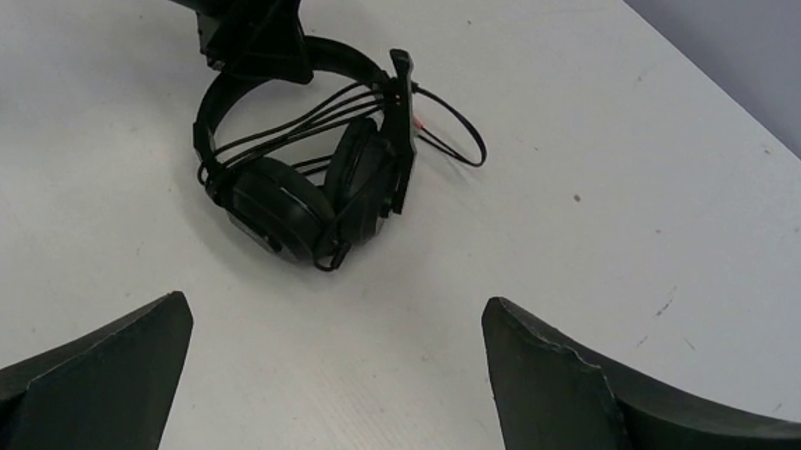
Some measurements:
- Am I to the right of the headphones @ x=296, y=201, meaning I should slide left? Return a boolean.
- true
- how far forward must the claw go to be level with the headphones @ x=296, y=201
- 173mm
